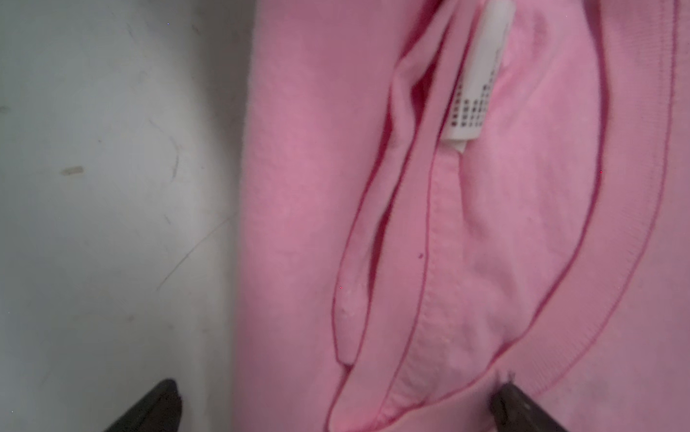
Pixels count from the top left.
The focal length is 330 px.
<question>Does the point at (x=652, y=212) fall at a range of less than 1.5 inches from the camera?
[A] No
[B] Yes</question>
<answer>A</answer>
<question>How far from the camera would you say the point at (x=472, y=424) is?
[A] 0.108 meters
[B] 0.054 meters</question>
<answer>A</answer>
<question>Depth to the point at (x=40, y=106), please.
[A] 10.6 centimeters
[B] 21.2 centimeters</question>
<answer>A</answer>
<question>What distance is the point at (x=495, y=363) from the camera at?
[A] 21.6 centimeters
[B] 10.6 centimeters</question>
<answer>B</answer>
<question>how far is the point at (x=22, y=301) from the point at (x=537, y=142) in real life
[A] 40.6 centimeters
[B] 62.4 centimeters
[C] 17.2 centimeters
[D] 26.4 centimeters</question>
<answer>C</answer>
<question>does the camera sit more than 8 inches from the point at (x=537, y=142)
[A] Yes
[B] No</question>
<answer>B</answer>
